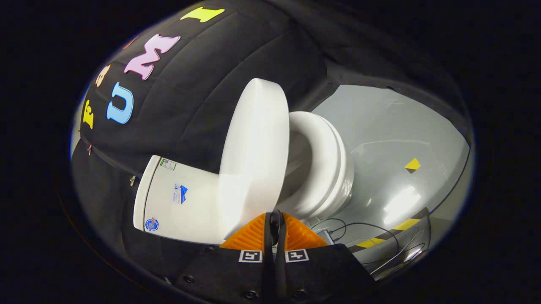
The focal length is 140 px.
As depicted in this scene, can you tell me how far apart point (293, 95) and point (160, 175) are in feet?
2.789

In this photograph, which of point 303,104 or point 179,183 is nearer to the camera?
point 179,183

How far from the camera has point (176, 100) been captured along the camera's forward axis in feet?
1.855

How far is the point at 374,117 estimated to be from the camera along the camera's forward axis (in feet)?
1.655

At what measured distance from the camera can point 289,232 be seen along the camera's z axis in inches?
3.91

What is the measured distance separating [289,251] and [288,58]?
0.887m

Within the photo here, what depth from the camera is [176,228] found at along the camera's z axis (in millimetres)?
273

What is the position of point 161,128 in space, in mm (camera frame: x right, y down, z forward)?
(-719, -213, 639)

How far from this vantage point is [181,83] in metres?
0.506

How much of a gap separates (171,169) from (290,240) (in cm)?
50.5

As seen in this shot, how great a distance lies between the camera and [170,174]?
39.2cm

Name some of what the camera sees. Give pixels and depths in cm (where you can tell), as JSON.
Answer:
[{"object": "tank", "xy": [181, 198], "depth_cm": 36.1}, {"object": "seat", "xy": [323, 156]}, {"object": "toilet lid", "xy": [253, 156]}, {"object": "grey floor", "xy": [393, 130]}]

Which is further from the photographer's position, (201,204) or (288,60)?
(288,60)

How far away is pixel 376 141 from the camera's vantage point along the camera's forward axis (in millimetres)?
464

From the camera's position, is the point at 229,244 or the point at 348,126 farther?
the point at 348,126

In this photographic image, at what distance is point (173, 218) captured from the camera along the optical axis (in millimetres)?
290

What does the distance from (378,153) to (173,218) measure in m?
0.769

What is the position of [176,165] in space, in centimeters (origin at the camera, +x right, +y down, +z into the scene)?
(-37.7, 3.3, 43.5)
